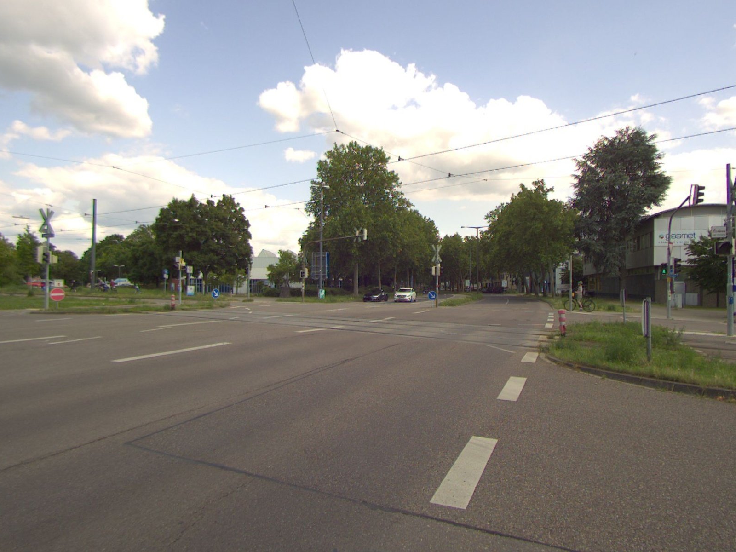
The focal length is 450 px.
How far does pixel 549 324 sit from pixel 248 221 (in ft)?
172

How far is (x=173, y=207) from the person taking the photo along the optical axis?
5619 centimetres

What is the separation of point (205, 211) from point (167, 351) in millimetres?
50467

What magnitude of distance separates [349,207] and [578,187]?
25310 mm

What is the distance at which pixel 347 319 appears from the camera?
57.8 feet

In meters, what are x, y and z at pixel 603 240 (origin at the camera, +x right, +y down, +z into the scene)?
(25.69, -3.68, 49.07)

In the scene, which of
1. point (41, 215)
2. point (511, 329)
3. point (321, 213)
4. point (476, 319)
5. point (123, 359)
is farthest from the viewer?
point (321, 213)

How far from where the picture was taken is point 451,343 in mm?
10550

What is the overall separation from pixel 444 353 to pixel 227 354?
4217 millimetres

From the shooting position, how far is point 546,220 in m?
46.6

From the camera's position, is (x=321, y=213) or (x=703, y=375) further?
(x=321, y=213)

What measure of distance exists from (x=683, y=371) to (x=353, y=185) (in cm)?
4870

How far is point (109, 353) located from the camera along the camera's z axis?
8705mm

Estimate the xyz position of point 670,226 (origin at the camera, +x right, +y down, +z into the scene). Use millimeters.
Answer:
(30840, -4843, 45806)

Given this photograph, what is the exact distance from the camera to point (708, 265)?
3483 centimetres

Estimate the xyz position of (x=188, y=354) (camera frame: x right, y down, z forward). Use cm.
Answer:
(-344, 146, 871)

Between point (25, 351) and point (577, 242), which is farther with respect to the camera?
point (577, 242)

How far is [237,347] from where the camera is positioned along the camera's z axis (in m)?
9.70

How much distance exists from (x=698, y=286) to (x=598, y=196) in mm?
13926

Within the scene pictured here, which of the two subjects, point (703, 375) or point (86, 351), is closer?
point (703, 375)

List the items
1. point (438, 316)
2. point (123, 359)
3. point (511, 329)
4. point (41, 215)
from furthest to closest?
point (41, 215) > point (438, 316) > point (511, 329) > point (123, 359)

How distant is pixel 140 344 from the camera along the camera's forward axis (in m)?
10.0

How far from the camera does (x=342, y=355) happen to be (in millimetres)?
8718
